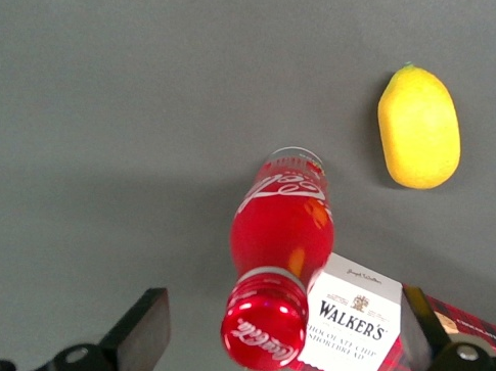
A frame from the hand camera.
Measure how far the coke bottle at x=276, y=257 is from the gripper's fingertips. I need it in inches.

0.6 in

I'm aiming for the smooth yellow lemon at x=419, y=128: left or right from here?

right

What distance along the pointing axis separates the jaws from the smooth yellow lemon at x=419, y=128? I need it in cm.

10.1 cm

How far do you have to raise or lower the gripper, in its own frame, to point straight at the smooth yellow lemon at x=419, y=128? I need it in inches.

2.4 in up

